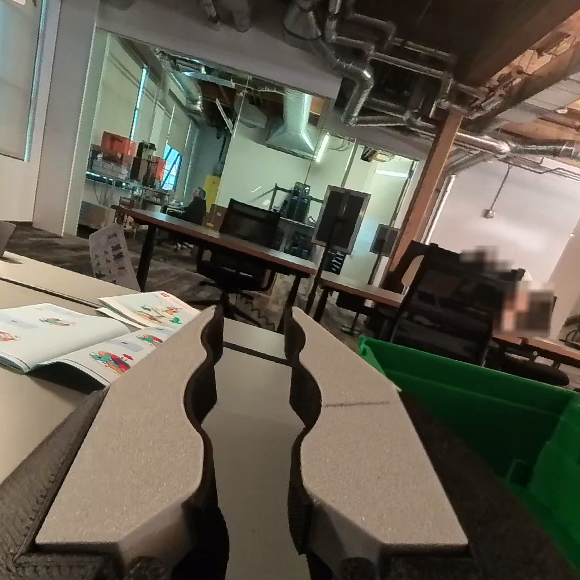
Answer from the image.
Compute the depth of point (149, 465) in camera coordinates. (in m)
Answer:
~0.07 m
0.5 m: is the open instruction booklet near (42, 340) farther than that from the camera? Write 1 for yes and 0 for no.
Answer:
0
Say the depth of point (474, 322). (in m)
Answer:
~2.07 m
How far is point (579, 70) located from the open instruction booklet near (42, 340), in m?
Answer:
~4.30 m
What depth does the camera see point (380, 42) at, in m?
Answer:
~4.83 m
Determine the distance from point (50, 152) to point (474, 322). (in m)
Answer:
~5.14 m
